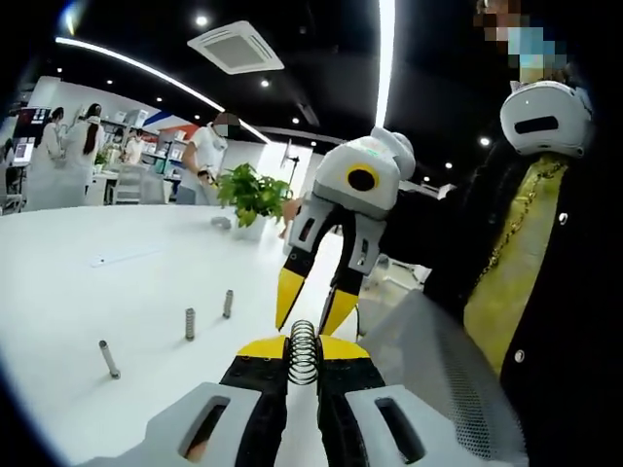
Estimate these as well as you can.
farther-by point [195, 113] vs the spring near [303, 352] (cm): 433.1
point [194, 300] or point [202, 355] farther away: point [194, 300]
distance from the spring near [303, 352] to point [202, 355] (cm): 22.6
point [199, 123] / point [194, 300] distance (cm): 649.6
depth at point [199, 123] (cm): 480.5
